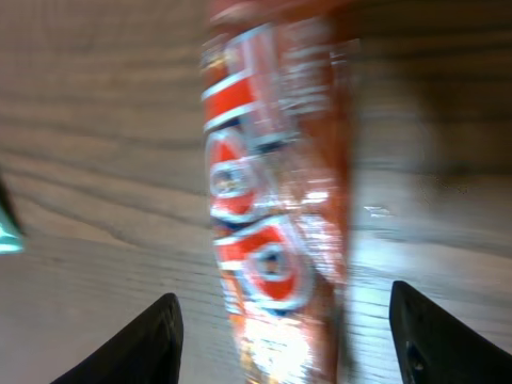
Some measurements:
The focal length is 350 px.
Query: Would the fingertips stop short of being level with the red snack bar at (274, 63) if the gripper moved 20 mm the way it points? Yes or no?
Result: yes
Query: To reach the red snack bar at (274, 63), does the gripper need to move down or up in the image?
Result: up
